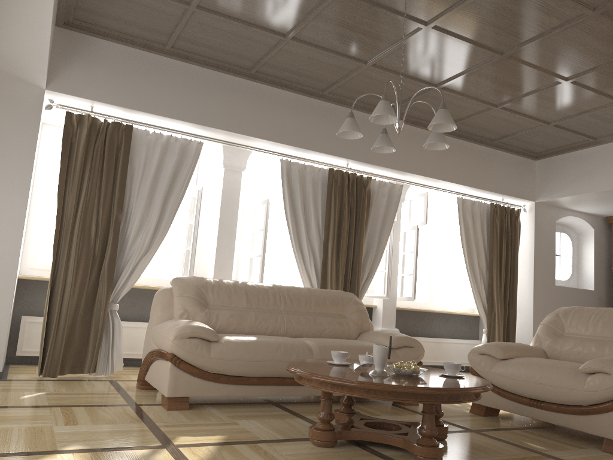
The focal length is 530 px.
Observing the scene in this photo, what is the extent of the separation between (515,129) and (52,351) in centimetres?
522

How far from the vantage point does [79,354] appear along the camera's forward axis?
4430 mm

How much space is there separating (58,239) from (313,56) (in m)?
2.68

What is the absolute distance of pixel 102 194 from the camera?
179 inches

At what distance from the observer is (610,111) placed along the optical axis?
5.36 meters

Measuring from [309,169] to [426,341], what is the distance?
2882mm

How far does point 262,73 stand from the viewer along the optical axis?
511 cm

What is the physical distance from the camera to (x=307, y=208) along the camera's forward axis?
5589 mm

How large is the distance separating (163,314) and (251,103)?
2252mm

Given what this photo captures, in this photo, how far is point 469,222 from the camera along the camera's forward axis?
21.7 ft

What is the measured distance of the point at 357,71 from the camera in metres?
4.86

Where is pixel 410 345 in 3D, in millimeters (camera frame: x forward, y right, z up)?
(4325, 851, -944)

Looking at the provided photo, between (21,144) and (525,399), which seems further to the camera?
(21,144)

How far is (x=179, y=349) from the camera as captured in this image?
3431 millimetres

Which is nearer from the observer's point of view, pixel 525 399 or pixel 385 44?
pixel 525 399

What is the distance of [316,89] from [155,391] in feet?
10.6

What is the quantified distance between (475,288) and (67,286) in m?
4.62

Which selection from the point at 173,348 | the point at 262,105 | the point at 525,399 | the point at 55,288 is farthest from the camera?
the point at 262,105

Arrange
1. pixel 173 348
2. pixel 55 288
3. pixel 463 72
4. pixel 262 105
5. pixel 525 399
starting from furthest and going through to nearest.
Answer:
1. pixel 262 105
2. pixel 463 72
3. pixel 55 288
4. pixel 525 399
5. pixel 173 348

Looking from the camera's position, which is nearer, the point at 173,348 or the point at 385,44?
the point at 173,348

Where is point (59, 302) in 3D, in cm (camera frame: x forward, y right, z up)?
(429, -200, -59)

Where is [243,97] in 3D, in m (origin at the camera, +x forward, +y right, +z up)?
(5.13, -0.61, 1.28)

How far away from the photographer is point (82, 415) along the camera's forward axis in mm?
3091
